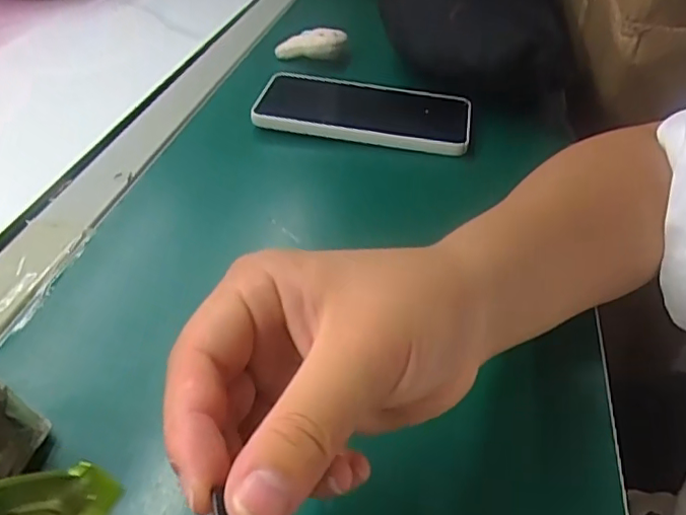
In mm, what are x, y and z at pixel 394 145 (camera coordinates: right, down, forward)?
(39, -85, 429)

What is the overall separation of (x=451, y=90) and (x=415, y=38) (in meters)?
0.07

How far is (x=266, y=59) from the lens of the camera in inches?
20.95

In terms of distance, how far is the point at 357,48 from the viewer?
0.58 m

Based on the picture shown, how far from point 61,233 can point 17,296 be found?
2.16 inches

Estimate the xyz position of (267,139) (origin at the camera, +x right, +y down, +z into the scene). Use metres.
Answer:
(-0.059, -0.092, 0.443)

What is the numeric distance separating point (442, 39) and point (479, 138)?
0.287 ft

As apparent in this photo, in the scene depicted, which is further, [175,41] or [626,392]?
[175,41]

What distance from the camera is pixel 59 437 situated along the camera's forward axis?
0.833ft

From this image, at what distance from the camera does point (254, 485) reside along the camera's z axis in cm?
13.4

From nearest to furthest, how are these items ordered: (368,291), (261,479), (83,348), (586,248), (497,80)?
1. (261,479)
2. (368,291)
3. (586,248)
4. (83,348)
5. (497,80)

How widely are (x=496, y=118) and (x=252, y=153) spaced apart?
0.20 metres

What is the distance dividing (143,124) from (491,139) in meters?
0.29

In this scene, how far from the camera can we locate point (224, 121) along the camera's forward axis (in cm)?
44.0

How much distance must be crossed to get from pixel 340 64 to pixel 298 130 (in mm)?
138

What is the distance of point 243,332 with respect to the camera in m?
0.16

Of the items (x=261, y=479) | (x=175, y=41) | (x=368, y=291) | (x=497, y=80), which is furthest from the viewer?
(x=175, y=41)

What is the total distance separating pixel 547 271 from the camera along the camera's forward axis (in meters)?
0.24

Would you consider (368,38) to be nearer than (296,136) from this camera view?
No

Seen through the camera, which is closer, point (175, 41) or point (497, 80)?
point (497, 80)

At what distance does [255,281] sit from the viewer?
17.1 centimetres

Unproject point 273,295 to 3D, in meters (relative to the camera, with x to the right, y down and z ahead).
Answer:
(-0.021, 0.011, 0.170)

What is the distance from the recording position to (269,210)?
19.13 inches
